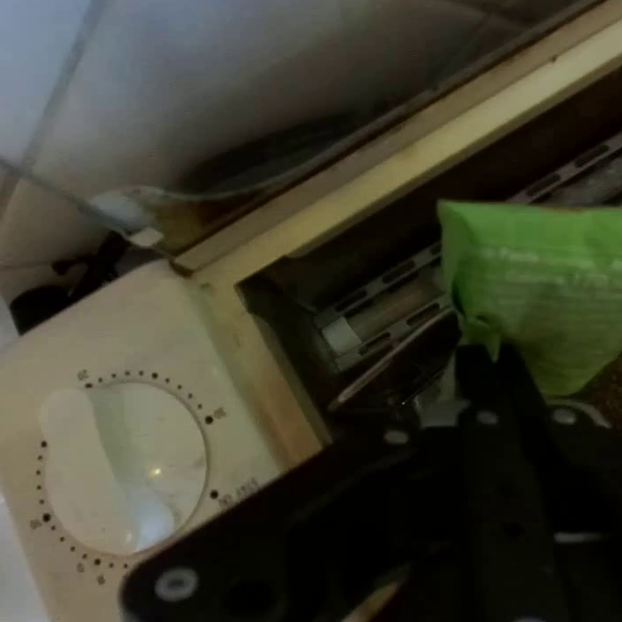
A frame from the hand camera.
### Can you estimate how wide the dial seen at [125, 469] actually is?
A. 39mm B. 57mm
A

